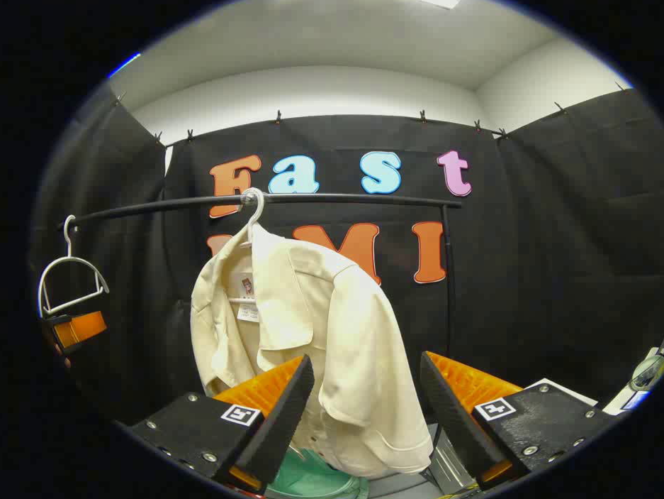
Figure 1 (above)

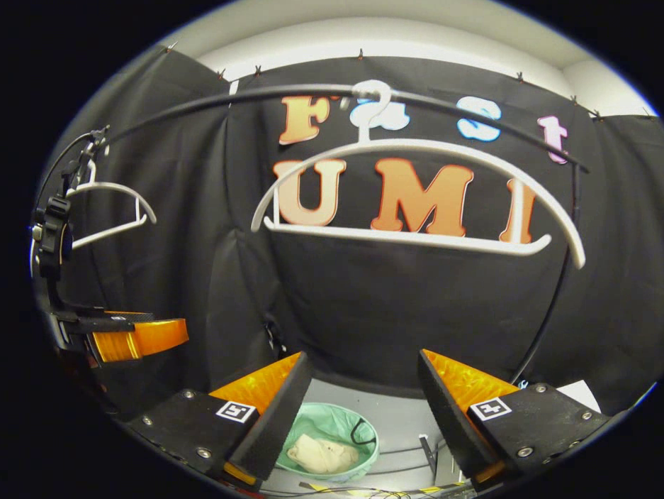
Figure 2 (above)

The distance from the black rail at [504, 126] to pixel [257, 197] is 107.9cm.
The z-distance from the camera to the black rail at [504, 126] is 19.8cm.
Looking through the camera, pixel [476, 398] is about 6.7cm away.
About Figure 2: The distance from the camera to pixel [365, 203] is 86.8cm.
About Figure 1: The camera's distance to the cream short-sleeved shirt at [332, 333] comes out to 25.7cm.
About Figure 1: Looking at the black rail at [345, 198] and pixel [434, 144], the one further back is pixel [434, 144].
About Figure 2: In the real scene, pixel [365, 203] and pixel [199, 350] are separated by 105.1cm, point to point.
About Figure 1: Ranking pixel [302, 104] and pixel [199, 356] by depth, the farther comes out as pixel [302, 104].
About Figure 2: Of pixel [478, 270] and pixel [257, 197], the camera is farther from pixel [257, 197].
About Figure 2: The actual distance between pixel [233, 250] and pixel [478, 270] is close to 113.4cm.
